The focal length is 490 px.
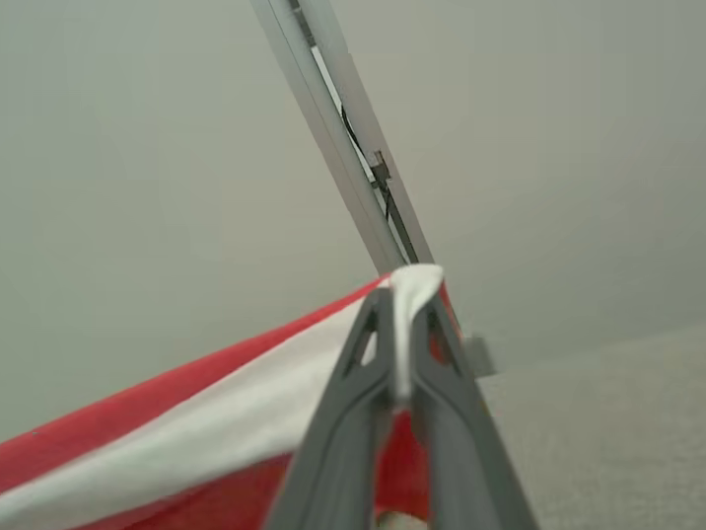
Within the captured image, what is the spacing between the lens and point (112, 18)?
57.9 cm

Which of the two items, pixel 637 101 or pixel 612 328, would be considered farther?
pixel 612 328

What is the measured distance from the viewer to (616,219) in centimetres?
53.3

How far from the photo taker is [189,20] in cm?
56.2

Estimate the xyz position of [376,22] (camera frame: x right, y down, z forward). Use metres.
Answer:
(0.025, -0.260, 0.521)

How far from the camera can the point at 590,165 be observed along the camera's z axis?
518mm

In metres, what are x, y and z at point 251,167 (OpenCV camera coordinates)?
(-0.122, -0.120, 0.610)

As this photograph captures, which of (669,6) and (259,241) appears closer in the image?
(669,6)

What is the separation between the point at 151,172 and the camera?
2.098ft

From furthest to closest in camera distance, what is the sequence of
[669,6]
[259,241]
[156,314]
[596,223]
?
[156,314]
[259,241]
[596,223]
[669,6]

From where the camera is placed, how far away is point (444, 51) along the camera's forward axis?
0.52 meters

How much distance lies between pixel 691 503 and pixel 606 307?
43.9cm

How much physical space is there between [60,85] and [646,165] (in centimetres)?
69.6

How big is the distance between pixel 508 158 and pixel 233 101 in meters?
0.33

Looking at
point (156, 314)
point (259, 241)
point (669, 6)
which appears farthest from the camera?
point (156, 314)

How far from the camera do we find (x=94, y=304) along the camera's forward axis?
2.405 feet

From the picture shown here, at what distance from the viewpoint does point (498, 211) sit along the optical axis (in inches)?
22.22

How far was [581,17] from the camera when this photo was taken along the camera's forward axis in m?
0.47

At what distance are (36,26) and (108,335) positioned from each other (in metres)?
0.41

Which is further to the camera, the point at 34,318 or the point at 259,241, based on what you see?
the point at 34,318

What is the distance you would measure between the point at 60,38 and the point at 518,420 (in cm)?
65.3

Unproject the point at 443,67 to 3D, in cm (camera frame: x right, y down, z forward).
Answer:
(9.8, -21.5, 52.0)

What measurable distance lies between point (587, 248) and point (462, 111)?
221 mm
